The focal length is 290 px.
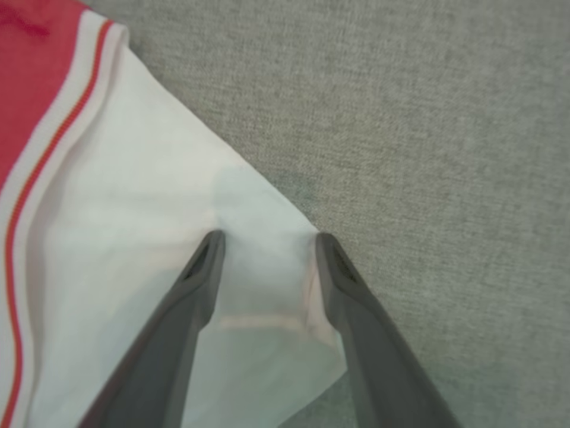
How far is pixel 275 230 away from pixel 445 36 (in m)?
0.084

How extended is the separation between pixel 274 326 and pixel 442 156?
7.8 centimetres

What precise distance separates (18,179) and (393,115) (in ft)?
0.406

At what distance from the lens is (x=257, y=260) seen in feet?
0.314

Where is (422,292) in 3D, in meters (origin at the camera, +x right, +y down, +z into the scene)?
(0.045, 0.026, 0.100)

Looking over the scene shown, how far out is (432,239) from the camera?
10.0 cm

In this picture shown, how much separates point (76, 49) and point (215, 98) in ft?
0.153

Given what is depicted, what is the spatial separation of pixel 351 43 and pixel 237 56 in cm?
3.7

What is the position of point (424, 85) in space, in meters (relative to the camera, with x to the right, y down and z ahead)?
(0.045, -0.041, 0.098)

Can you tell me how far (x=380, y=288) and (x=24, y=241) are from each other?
4.69 inches

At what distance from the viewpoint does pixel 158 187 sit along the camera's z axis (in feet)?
0.301

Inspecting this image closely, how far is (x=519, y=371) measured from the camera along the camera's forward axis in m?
0.106

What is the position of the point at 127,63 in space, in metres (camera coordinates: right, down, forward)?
(-0.051, -0.049, 0.090)

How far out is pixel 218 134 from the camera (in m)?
0.093

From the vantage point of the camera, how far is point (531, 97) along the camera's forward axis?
0.329 ft

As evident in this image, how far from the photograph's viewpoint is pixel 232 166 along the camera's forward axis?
0.093 m

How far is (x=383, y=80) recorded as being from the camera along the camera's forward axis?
0.097m

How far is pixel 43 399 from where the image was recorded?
0.094 m
